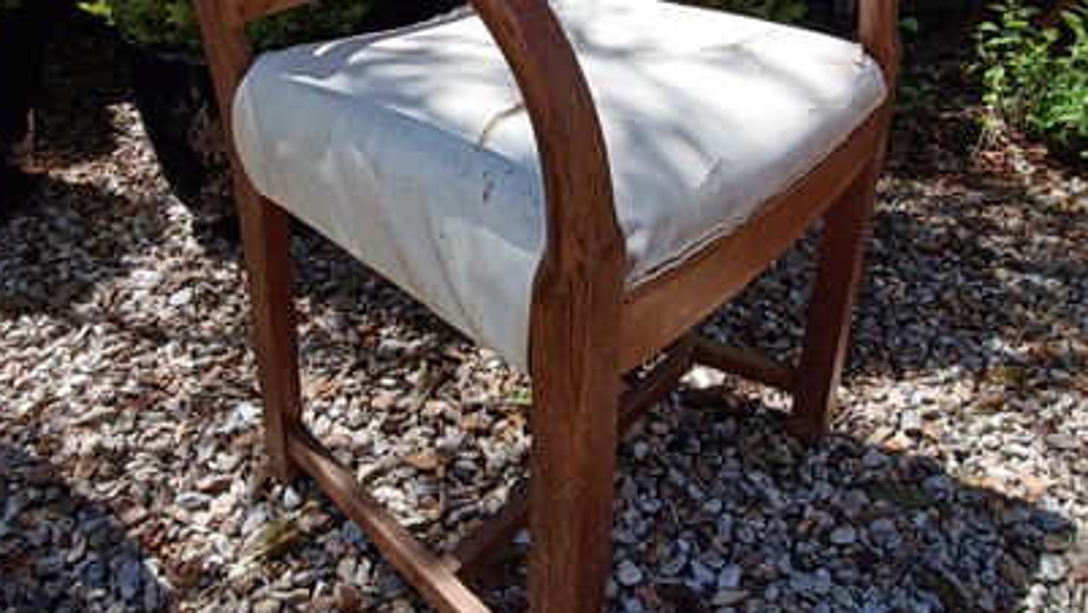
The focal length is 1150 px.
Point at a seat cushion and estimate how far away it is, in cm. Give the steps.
Position in the image: (473, 142)
Edge pixels: (250, 174), (880, 99)
Size in the image = √((880 - 250)² + (174 - 99)²) = 634 px
Real size ≈ 47.6 cm
Depth = focal length · real size / size in the image = 1150 · 47.6 / 634 = 86.3 cm
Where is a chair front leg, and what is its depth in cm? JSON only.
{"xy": [571, 530], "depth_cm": 79.9}
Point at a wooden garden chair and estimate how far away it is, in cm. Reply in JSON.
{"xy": [508, 136], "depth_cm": 79.8}
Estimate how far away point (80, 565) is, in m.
1.110
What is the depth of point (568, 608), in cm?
82.9
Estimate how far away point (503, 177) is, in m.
0.764
